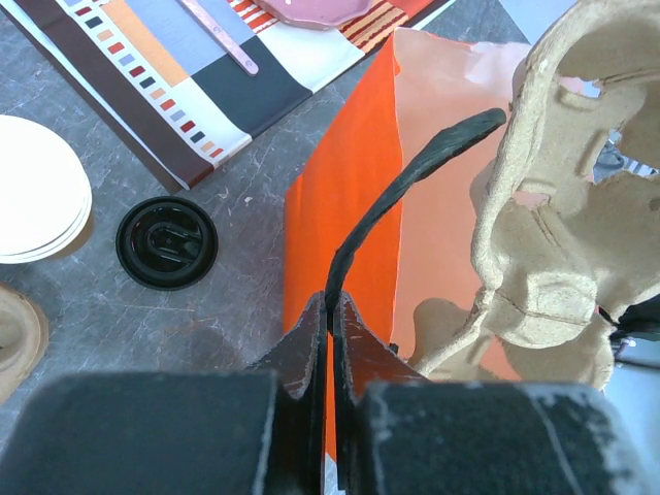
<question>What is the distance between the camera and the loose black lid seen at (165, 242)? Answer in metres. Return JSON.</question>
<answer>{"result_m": 0.366}</answer>
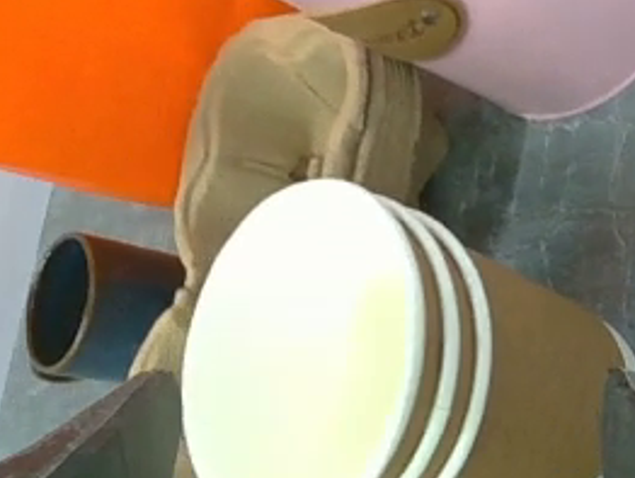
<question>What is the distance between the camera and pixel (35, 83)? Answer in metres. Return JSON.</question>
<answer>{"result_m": 0.359}</answer>
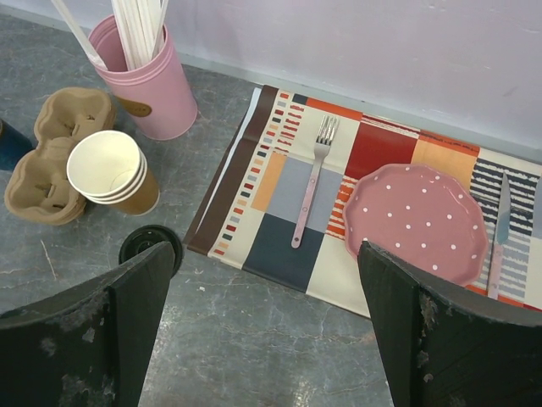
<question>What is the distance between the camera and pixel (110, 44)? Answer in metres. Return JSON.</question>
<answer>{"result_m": 0.447}</answer>
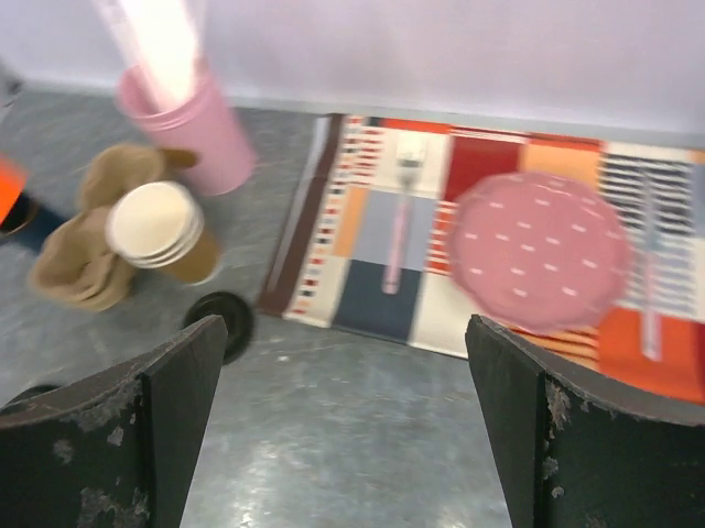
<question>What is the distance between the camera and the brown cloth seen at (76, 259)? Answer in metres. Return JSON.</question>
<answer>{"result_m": 0.525}</answer>
